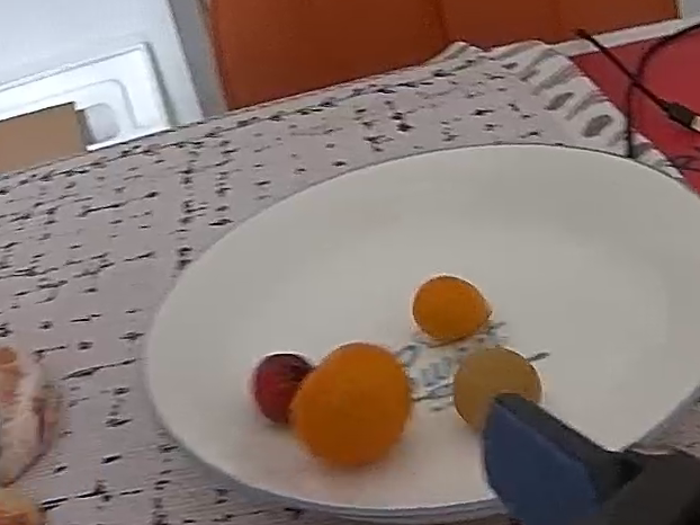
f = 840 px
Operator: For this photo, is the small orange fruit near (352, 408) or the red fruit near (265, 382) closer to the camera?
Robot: the small orange fruit
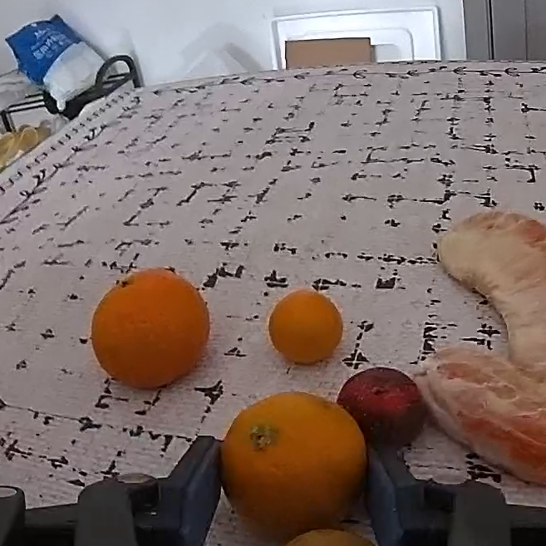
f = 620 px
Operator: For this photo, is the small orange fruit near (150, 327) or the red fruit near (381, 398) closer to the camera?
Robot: the red fruit
